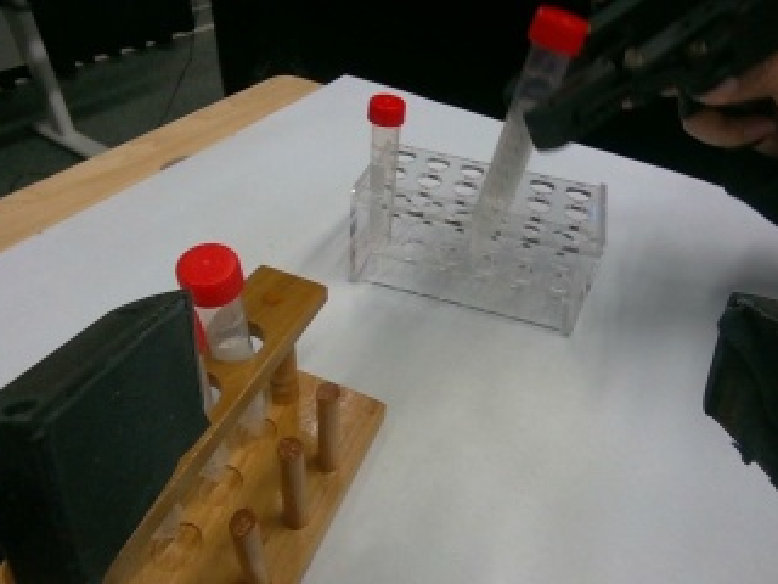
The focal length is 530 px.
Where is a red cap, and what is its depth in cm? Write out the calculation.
Pixel: (207, 271)
Opposite edges: (196, 246), (224, 303)
Span in the image = sqrt((224 - 196)**2 + (303 - 246)**2) = 64 px
Physical span ~ 2.2 cm
Distance from the camera = focal length * physical span / span in the image = 530 * 2.2 / 64 = 18.2 cm
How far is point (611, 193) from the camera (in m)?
0.49
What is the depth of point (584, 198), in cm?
35.0
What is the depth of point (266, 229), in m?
0.41
